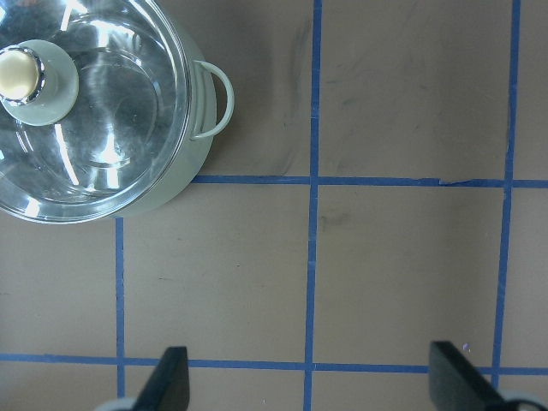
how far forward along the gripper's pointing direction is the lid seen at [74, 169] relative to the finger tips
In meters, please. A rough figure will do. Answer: 0.22 m forward.
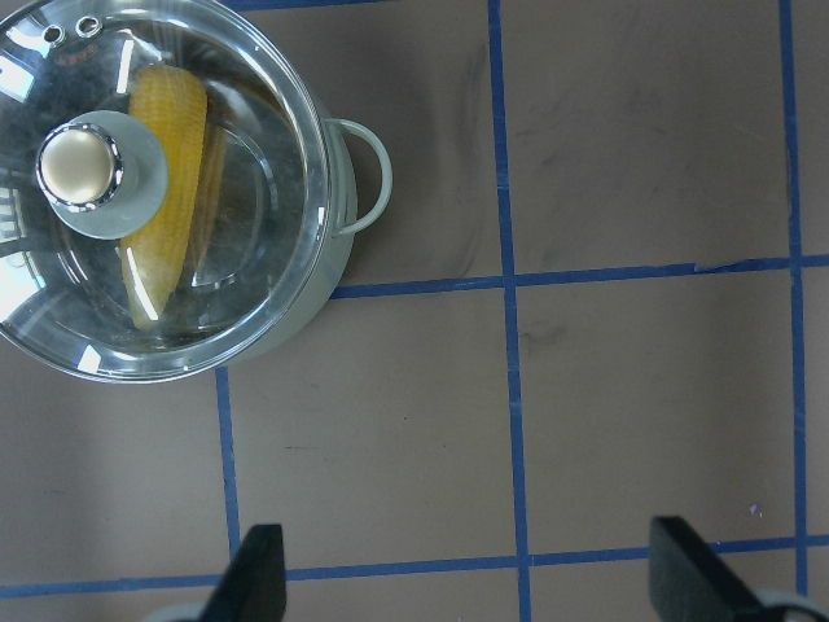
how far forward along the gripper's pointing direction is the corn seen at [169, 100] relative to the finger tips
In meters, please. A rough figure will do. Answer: 0.25 m forward.
